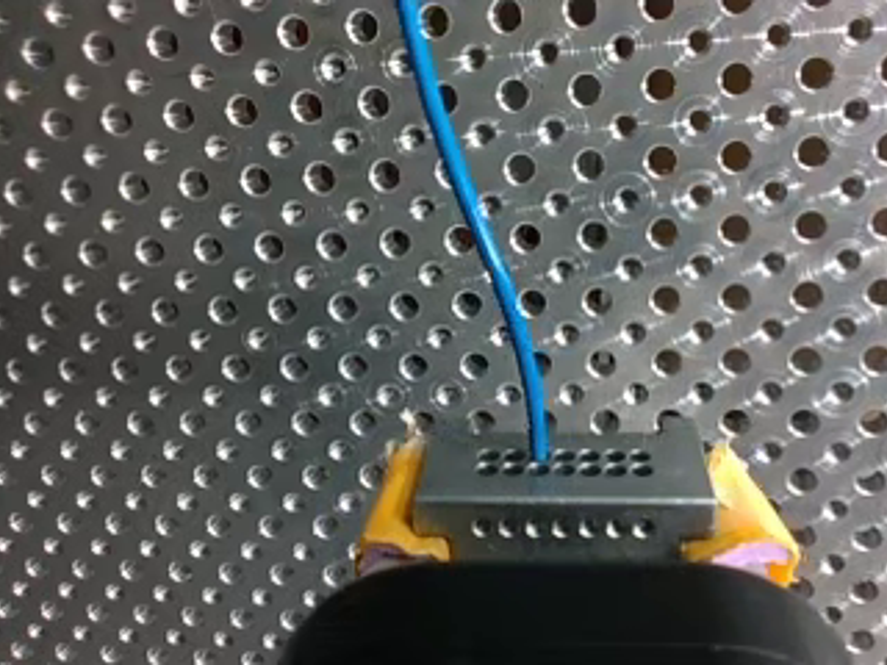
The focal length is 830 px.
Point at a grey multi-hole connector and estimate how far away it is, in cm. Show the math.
Location: (602, 505)
Endpoints: (419, 490), (710, 490)
Span in pixels = 710 - 419 = 291 px
Physical span ≈ 4.3 cm
Distance = focal length * physical span / span in pixels = 830 * 4.3 / 291 = 12.3 cm
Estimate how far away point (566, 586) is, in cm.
8.9
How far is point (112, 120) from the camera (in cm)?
25.1
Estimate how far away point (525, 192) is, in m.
0.24
